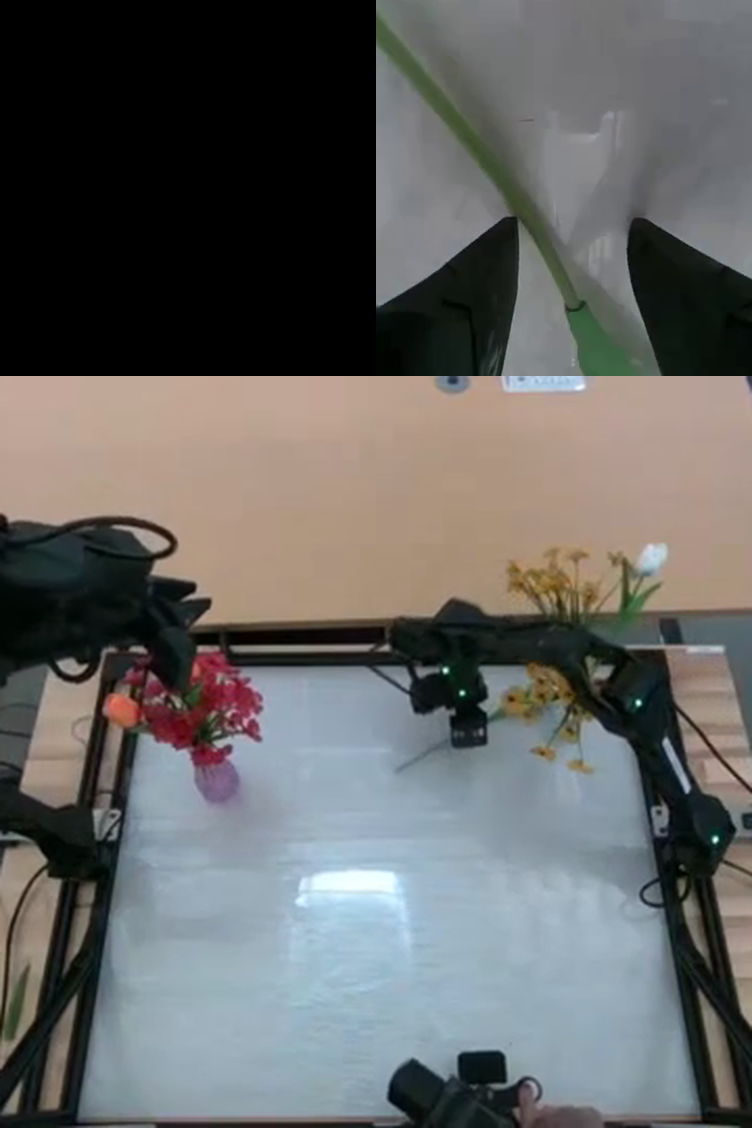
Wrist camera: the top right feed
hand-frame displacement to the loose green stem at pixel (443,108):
left 1.3 inches, up 1.5 inches and back 0.2 inches
